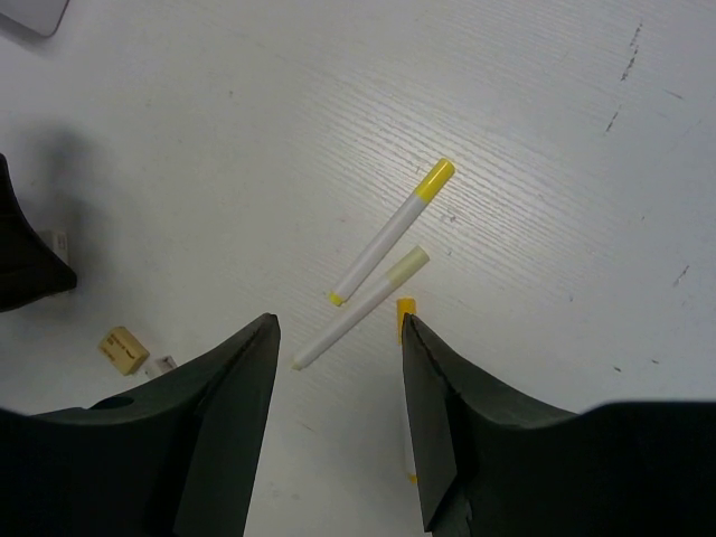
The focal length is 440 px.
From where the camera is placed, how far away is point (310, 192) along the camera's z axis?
31.3 cm

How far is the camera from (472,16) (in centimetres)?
29.0

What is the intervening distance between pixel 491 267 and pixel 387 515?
18.5cm

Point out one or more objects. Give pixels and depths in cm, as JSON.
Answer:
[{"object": "thin white yellow-tipped sticks", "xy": [392, 229], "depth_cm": 29.8}]

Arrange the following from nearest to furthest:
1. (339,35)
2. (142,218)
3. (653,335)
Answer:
(653,335) → (339,35) → (142,218)

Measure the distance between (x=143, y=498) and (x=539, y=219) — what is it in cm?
27.4

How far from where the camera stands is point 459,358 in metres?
0.103

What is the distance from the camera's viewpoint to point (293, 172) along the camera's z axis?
12.42 inches

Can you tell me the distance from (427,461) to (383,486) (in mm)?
227

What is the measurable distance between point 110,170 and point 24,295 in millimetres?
113

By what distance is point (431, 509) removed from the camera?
9.6 cm

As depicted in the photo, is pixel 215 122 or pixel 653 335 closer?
pixel 653 335

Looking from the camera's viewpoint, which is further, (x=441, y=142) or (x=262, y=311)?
(x=262, y=311)

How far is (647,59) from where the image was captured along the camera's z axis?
0.270 m

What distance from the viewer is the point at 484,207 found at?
0.289m

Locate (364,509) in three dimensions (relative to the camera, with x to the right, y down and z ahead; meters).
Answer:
(0.004, 0.164, 0.306)

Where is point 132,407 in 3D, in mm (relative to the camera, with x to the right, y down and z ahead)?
(-37, 22, 72)

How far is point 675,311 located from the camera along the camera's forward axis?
267 mm
